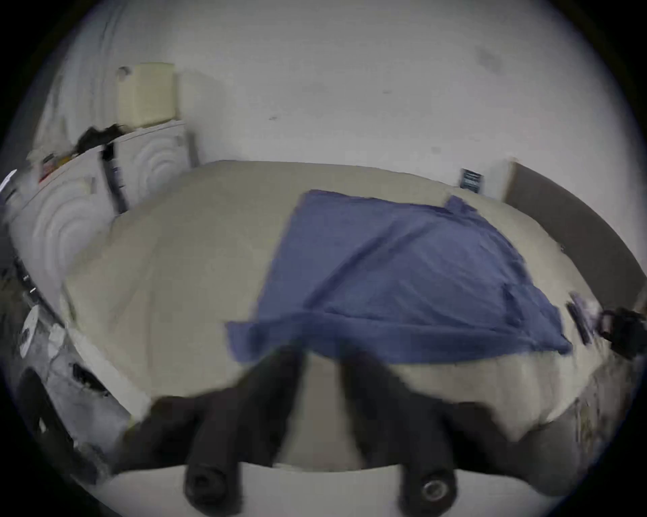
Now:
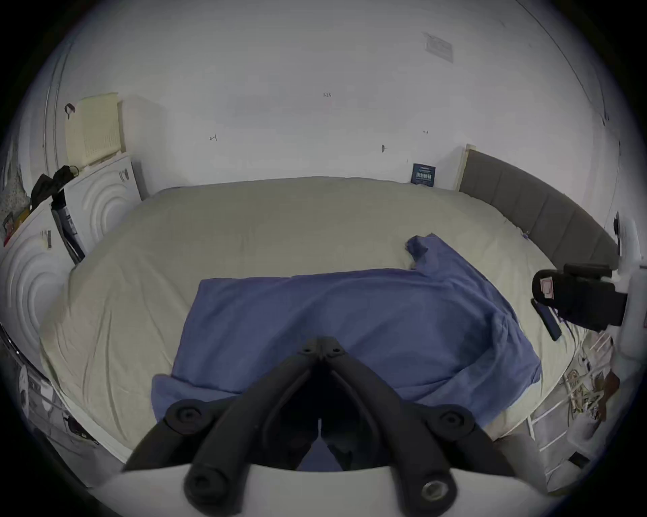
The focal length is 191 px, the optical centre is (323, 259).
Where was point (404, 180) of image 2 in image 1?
[453, 183]
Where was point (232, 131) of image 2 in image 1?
[293, 114]
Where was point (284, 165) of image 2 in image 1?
[341, 153]
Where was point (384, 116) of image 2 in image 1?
[439, 120]
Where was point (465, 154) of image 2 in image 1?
[510, 167]
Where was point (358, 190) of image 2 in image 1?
[413, 184]
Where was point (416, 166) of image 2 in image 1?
[464, 171]
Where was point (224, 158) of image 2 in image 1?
[283, 138]
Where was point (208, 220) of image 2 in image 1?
[274, 186]
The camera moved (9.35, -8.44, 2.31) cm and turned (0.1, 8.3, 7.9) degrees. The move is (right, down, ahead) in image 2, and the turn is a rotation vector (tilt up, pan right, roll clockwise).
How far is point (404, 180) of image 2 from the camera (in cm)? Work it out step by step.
In image 1: (453, 183)
Lens distortion: too large to triangulate
Depth by eye ≈ 107.8 cm
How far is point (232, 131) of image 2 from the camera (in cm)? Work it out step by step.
In image 1: (293, 114)
Lens distortion: too large to triangulate
Depth by eye ≈ 82.1 cm
